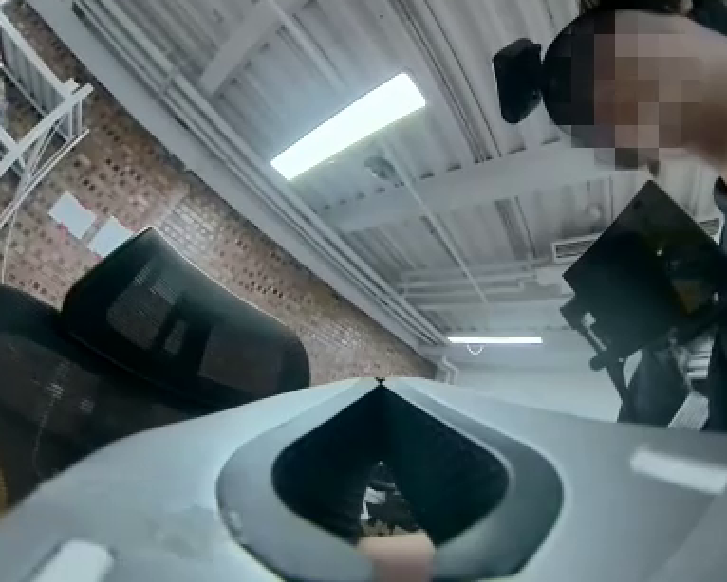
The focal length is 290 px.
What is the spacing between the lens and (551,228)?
2.16 meters

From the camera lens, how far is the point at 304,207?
7.971ft

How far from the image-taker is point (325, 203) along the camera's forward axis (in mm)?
2881

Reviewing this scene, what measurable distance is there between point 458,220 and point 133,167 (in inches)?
108.38

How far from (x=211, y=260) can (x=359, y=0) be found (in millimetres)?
2189

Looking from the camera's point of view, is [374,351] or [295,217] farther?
[374,351]

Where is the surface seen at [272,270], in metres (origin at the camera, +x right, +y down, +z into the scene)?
(-0.872, -0.183, 2.693)

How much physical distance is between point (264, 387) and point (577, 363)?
410.6 cm

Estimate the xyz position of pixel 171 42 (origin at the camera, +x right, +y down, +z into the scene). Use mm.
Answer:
(-1643, -1964, 1557)

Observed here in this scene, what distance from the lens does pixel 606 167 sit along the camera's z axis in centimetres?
131.0

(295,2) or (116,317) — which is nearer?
(116,317)

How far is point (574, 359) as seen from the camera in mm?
3275

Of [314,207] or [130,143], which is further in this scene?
[314,207]

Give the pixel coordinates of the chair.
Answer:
[44,406]

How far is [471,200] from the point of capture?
1903 millimetres

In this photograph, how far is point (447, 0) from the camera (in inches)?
38.87

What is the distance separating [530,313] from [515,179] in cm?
226.0

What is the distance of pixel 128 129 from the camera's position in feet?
5.42
